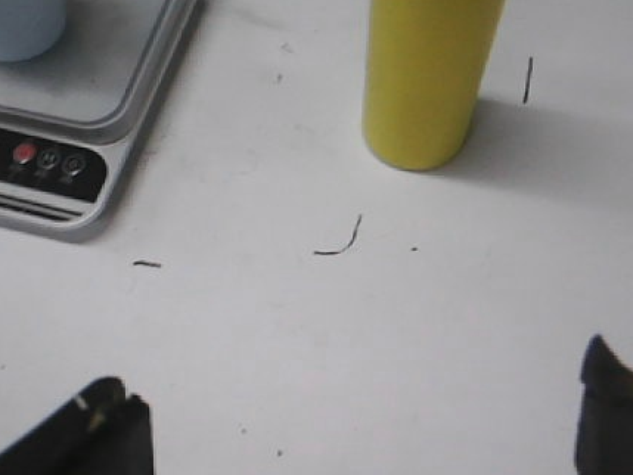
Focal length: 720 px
Along the viewing direction, how far away is the surface at 363,78?
Answer:
0.463 metres
Given 0.67 metres, is the surface at 276,381 nearer the camera than that? (Y/N)
Answer:
Y
Estimate, in the real 3D scene, the distance from the surface at 276,381 to the surface at 378,385.
Answer:
0.052 metres
